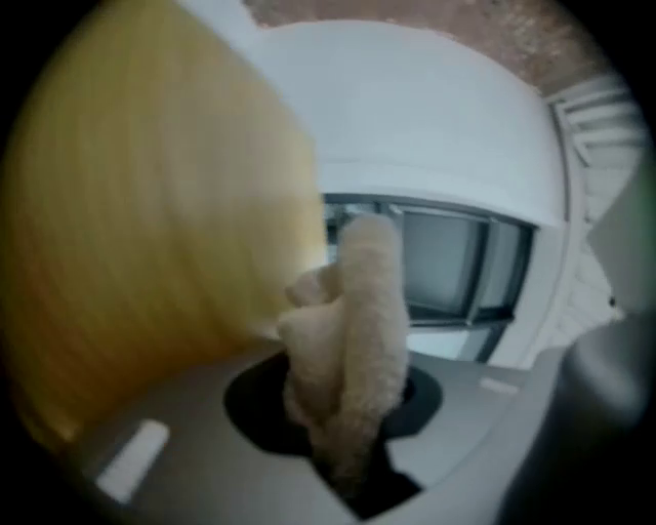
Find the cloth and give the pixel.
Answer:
(354,329)

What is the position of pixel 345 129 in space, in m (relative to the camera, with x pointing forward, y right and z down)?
(0.524, 0.063, -0.547)

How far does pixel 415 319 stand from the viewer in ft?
3.547

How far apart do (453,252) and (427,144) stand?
0.886m

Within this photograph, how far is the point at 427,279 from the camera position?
114.3 centimetres

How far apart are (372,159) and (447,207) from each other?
591 mm

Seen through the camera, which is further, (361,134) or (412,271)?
(412,271)

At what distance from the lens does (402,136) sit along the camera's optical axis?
1.669ft

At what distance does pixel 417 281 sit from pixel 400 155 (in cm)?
97.6

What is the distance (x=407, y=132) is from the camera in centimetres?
50.1

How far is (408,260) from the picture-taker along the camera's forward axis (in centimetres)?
115.7

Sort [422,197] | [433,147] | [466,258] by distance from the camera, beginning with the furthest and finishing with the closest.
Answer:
[466,258]
[422,197]
[433,147]

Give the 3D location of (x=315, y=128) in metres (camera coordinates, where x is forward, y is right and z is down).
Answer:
(0.533, -0.065, -0.563)

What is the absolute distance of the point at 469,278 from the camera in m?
0.990

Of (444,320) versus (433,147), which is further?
(444,320)

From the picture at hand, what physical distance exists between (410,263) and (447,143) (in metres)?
0.866

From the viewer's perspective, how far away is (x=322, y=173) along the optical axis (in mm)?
589

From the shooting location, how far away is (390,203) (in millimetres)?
829
